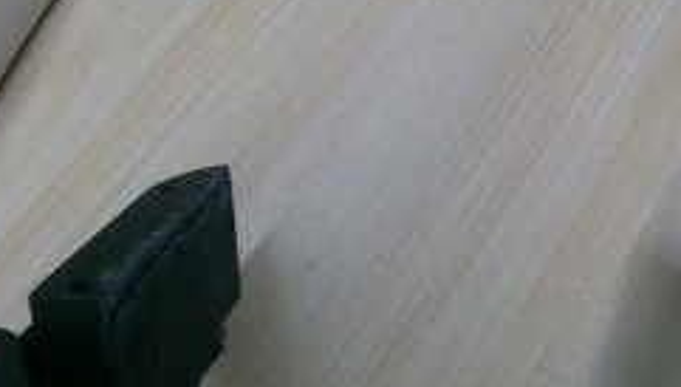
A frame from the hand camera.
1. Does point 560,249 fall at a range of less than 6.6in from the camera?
Yes.
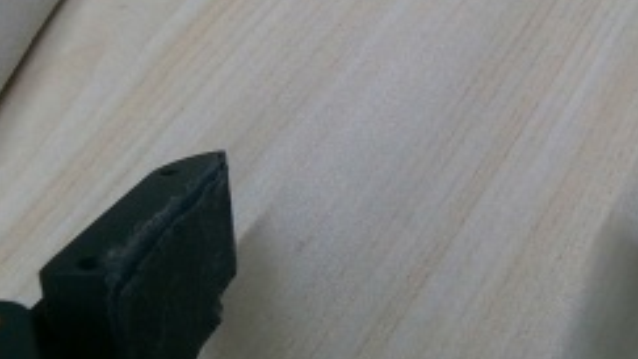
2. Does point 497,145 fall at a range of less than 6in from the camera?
Yes.
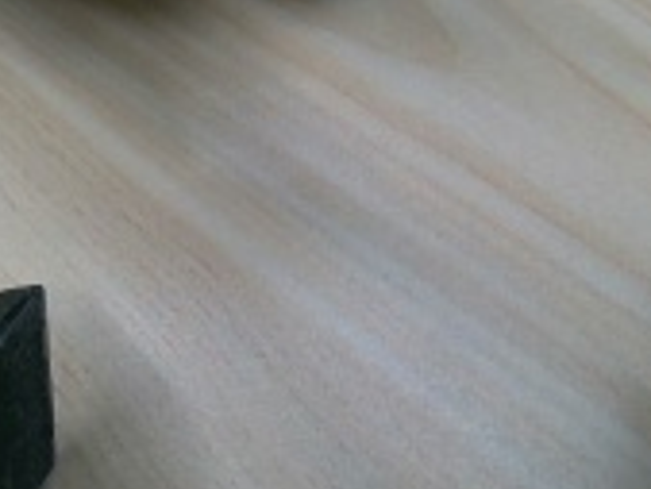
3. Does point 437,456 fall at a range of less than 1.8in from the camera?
No.
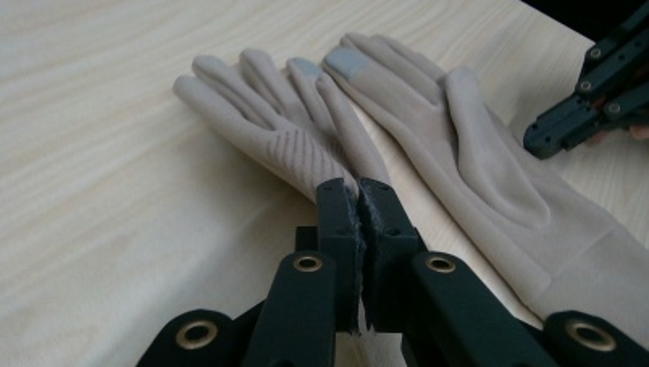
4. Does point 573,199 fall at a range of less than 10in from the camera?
Yes.
